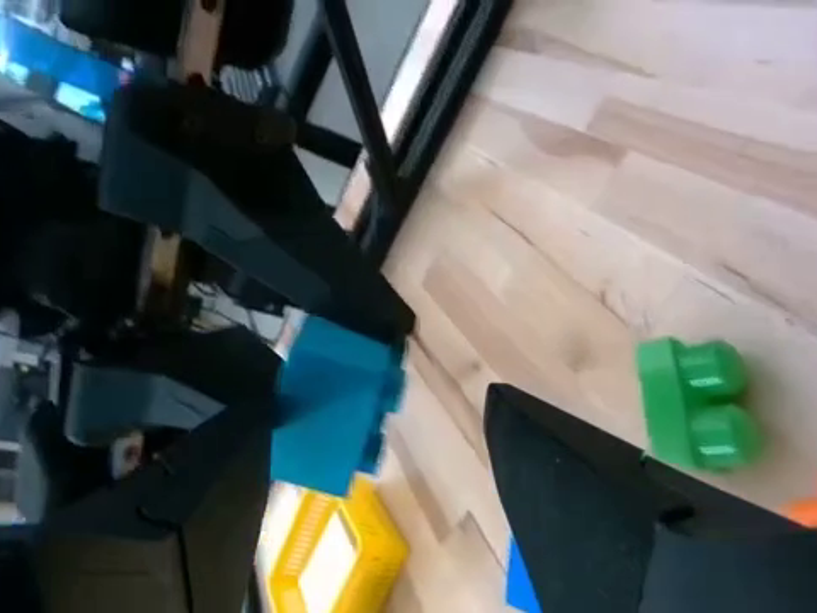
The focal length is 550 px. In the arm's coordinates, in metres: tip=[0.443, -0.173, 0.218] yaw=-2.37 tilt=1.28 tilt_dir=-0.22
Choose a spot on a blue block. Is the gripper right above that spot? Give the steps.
Blue block: pixel (342, 377)
Going straight down, the gripper lands at: (380, 408)
Offset right in the image ≈ 0.001 m
Offset up in the image ≈ 0.004 m
Image right, in the arm's axes = (cos(yaw), sin(yaw)) = (cos(-2.37), sin(-2.37)) = (-0.717, -0.697)
Image up, in the arm's axes = (-sin(yaw), cos(yaw)) = (0.697, -0.717)
Move = offset right × image right + offset up × image up = 0.001 × (-0.717, -0.697) + 0.004 × (0.697, -0.717) = (0.002, -0.004) m
Target = tip + move = (0.443, -0.173) + (0.002, -0.004) = (0.445, -0.177) m
Distance to move = √(0.002² + (-0.004)²) = 0.004 m
Lined up (within 0.02 m)? 0.004 < 0.02, so yes
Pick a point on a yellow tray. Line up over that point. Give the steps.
Yellow tray: pixel (356, 513)
Going straight down, the gripper lands at: (380, 408)
Offset right in the image ≈ -0.332 m
Offset up in the image ≈ 0.069 m (measured in the arm's xy plane; from this camera angle, the point appears below the landing spot)
Image right, in the arm's axes = (cos(yaw), sin(yaw)) = (cos(-2.37), sin(-2.37)) = (-0.717, -0.697)
Image up, in the arm's axes = (-sin(yaw), cos(yaw)) = (0.697, -0.717)
Move = offset right × image right + offset up × image up = -0.332 × (-0.717, -0.697) + 0.069 × (0.697, -0.717) = (0.286, 0.182) m
Target = tip + move = (0.443, -0.173) + (0.286, 0.182) = (0.729, 0.009) m
Distance to move = √(0.286² + 0.182²) = 0.339 m
Already lined up (within 0.02 m)? 0.339 ≥ 0.02, so no
